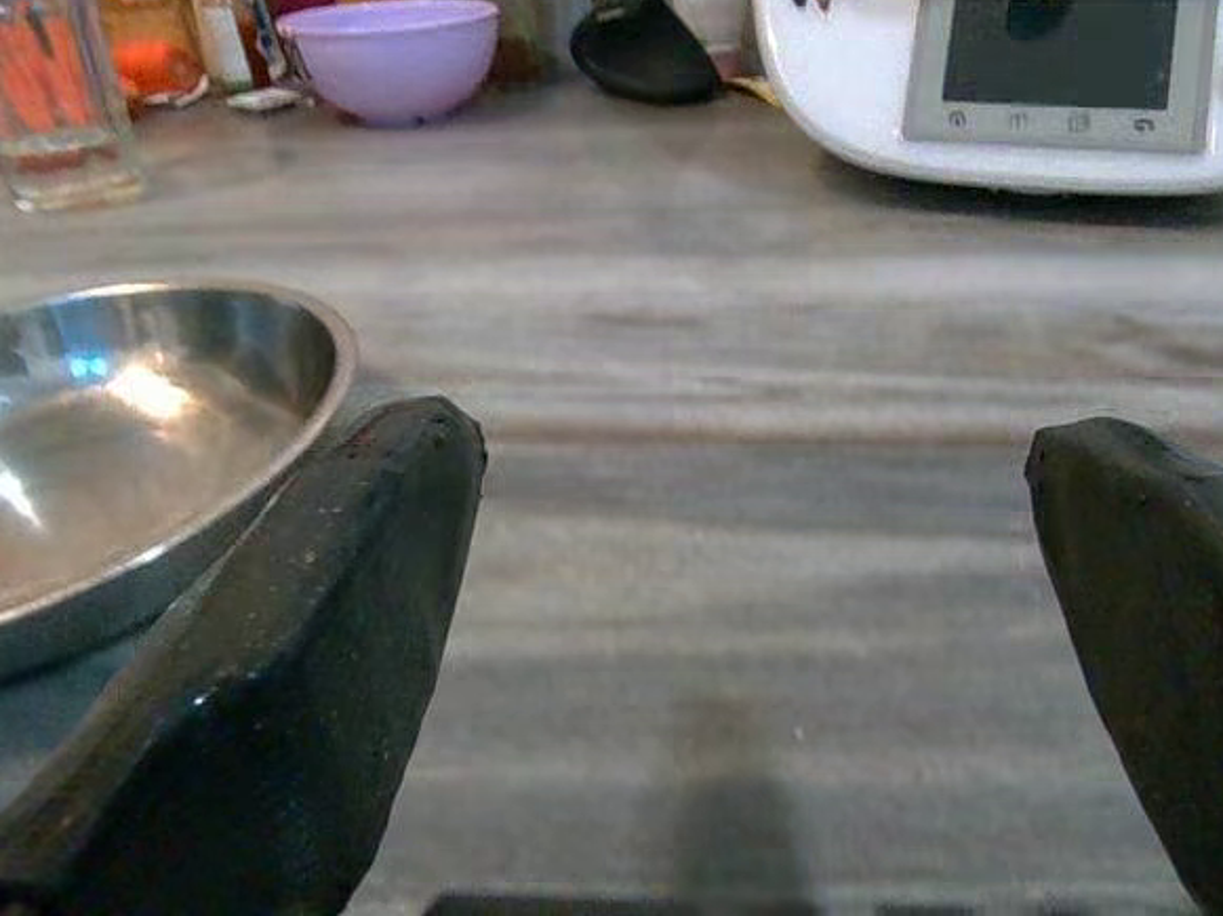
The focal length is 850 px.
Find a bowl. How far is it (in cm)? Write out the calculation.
Location: (390, 62)
Edges: (308, 67), (491, 57)
Apparent size = sqrt((491 - 308)^2 + (67 - 57)^2) = 183 px
Physical size ≈ 11.5 cm
Depth = focal length * physical size / apparent size = 850 * 11.5 / 183 = 53.4 cm
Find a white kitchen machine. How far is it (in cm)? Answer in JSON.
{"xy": [1007, 47], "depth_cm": 37.4}
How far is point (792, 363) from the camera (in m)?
0.275
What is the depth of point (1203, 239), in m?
0.356
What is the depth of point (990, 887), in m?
0.132
